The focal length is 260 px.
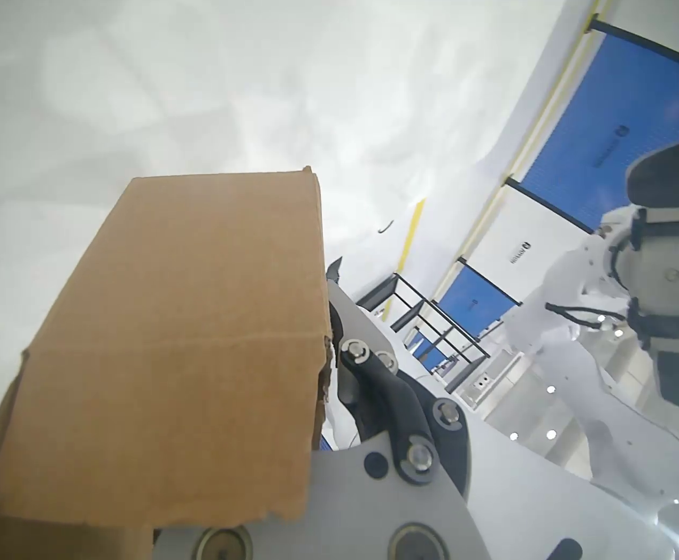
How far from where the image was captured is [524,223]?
10.261ft

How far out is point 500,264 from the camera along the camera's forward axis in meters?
3.622

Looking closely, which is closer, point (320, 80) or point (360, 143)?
point (320, 80)

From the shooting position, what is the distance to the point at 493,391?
159.54 inches

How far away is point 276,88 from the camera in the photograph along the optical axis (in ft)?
0.553

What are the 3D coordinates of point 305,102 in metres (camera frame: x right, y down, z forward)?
(-0.025, -0.135, 0.190)

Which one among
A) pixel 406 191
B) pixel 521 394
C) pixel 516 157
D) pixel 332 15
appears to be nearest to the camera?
pixel 332 15

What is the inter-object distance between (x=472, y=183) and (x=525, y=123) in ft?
2.150

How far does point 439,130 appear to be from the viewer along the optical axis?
343 mm

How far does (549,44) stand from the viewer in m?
1.618

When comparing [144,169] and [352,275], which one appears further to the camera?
[352,275]

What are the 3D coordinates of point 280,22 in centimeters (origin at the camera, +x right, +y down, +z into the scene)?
(-3.4, -15.3, 14.3)

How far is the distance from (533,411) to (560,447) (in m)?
0.569

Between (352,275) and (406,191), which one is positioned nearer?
(406,191)

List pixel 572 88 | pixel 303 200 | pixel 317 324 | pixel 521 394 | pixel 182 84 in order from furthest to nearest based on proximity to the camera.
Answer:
pixel 521 394 > pixel 572 88 > pixel 182 84 > pixel 303 200 > pixel 317 324

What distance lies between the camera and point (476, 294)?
159.71 inches

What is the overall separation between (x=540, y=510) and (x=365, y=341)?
0.398m

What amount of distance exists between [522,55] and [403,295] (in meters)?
2.794

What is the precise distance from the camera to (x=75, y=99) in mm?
103

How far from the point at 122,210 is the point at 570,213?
11.935 feet

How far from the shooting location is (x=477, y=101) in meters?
0.357

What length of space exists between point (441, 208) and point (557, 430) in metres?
3.631

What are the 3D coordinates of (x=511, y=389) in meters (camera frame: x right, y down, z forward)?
(2.689, 1.701, 3.978)
